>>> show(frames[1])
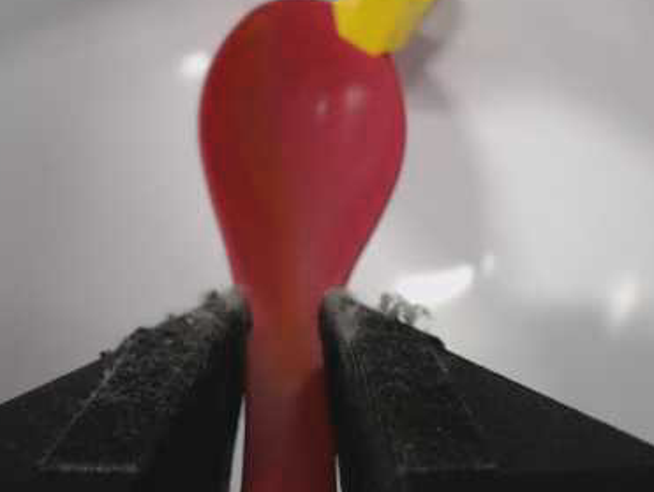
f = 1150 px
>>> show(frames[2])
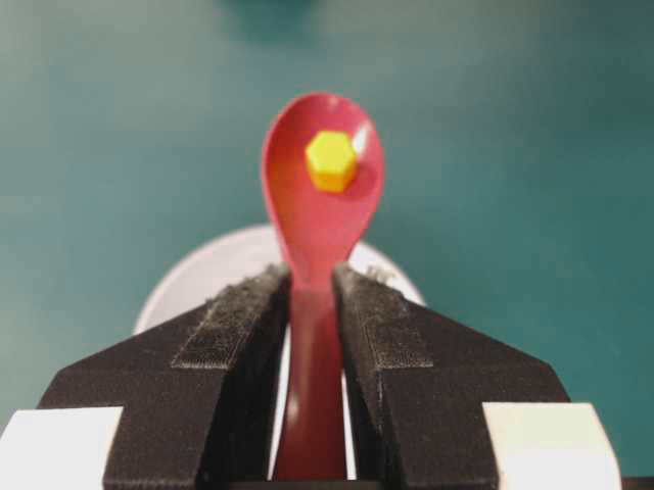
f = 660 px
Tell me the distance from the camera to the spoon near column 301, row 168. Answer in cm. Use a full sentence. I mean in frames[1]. From the lens, the spoon near column 301, row 168 is about 18.6 cm away.
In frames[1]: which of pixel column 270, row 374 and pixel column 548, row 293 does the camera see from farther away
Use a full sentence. Checking pixel column 270, row 374 against pixel column 548, row 293, the farther from the camera turns out to be pixel column 548, row 293.
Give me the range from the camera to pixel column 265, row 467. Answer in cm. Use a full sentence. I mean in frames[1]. The range from the camera to pixel column 265, row 467 is 15.3 cm.
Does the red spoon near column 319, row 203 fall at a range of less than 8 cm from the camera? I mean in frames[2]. no
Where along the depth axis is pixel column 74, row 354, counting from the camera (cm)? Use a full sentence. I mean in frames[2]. The estimated depth of pixel column 74, row 354 from the camera is 39.7 cm.
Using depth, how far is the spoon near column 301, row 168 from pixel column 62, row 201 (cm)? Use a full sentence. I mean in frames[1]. The real-world distance between the spoon near column 301, row 168 and pixel column 62, row 201 is approximately 6.8 cm.
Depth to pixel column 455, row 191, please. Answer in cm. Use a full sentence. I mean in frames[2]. The z-distance from the camera to pixel column 455, row 191 is 47.2 cm.
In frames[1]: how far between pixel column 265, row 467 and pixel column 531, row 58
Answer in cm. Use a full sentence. The direct distance between pixel column 265, row 467 and pixel column 531, row 58 works out to 10.3 cm.
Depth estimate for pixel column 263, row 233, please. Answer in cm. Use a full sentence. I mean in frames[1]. Pixel column 263, row 233 is at a depth of 17.9 cm.
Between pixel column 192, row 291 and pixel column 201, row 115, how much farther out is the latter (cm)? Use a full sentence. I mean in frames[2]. The depth of pixel column 201, row 115 exceeds that of pixel column 192, row 291 by 12.5 cm.
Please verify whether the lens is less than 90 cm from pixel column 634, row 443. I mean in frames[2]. yes
